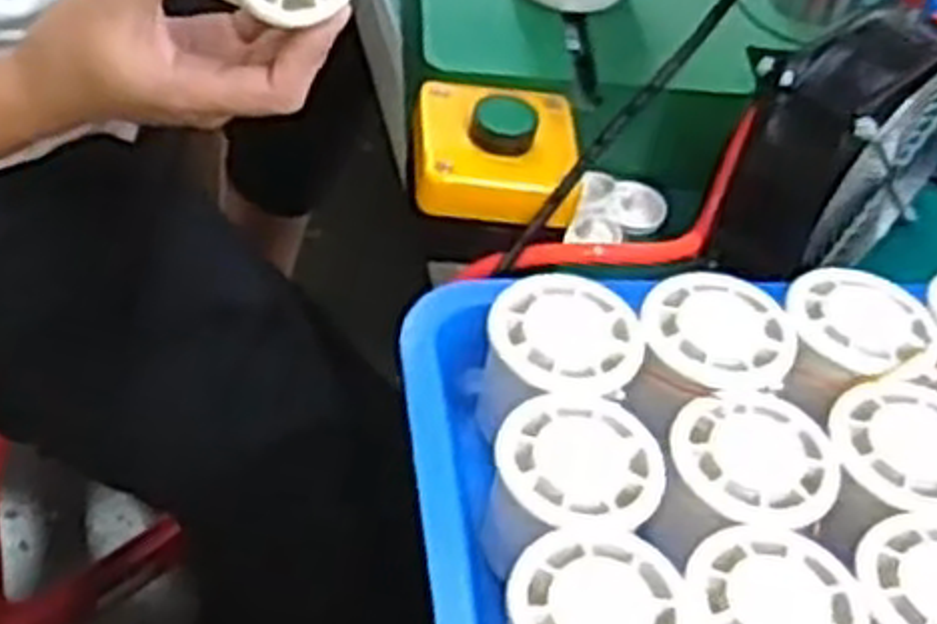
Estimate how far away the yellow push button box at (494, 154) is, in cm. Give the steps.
Opposite edges: (410, 154), (578, 154)
Real size: about 7.2 cm
Apparent size = 578 - 410 = 168 px
Focal length: about 1370 px
Depth = focal length * real size / apparent size = 1370 * 7.2 / 168 = 58.7 cm
